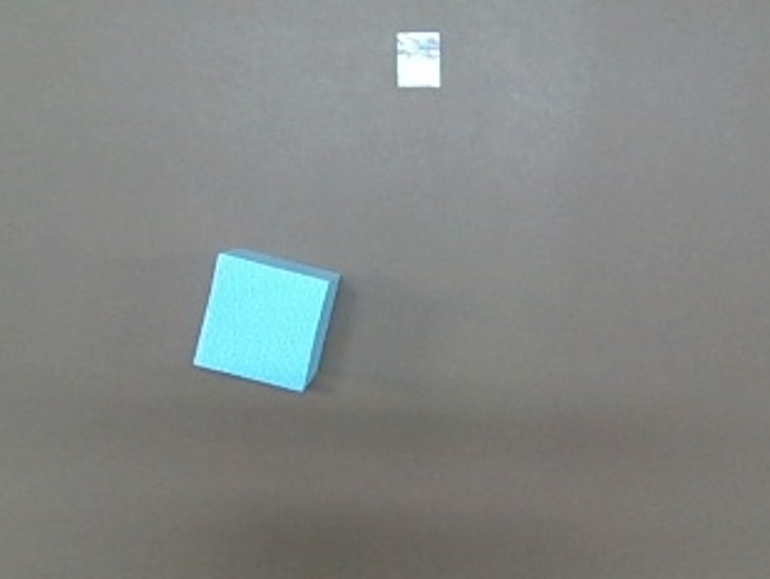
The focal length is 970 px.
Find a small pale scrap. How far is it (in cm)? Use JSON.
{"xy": [418, 45], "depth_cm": 54.0}
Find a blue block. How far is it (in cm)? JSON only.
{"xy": [269, 309], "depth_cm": 50.3}
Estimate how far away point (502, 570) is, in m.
0.582
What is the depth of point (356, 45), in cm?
54.1
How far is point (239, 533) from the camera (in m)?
0.581
